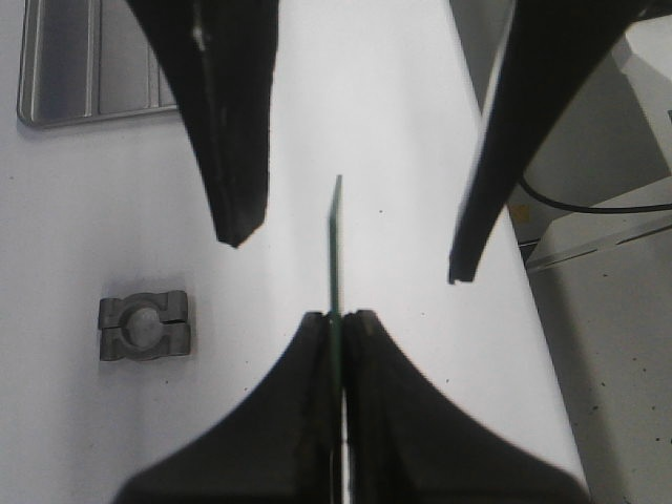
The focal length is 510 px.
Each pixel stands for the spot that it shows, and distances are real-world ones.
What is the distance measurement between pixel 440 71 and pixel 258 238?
0.591ft

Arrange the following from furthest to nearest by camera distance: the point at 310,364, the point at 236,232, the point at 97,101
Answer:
the point at 97,101, the point at 236,232, the point at 310,364

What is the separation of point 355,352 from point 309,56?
0.323m

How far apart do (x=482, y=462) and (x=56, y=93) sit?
1.346 feet

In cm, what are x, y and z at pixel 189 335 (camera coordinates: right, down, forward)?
(-9.0, 6.5, 31.7)

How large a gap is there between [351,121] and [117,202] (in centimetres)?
17.2

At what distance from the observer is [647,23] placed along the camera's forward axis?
0.356 meters

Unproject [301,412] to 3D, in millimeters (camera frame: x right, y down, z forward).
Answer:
(-5, 27, 76)

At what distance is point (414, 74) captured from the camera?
0.379 m

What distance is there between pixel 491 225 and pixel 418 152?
250 mm

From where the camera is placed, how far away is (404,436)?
68mm

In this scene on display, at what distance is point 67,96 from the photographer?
38.0cm

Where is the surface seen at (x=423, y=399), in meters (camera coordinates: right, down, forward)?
(0.014, 0.027, 0.082)

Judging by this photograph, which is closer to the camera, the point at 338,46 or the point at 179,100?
the point at 179,100

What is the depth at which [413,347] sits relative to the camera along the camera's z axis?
315 mm

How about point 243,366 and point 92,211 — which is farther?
point 92,211

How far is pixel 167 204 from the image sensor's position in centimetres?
35.2

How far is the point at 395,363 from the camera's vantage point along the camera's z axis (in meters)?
0.096

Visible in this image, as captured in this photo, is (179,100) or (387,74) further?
(387,74)

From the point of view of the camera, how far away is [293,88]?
0.379 meters

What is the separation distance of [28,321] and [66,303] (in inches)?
0.98

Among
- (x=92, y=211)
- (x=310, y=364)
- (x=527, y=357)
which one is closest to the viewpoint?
(x=310, y=364)

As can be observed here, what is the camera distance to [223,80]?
0.341 feet
